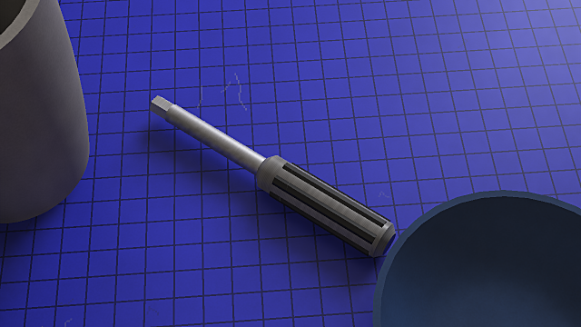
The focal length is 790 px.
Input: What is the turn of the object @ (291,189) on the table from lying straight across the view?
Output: 35°.
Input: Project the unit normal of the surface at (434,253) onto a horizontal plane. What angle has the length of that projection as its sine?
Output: 47°.
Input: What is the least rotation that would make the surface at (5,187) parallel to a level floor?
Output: 84°.
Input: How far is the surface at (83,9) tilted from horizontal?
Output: 0°.
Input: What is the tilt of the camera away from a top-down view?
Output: 32°.
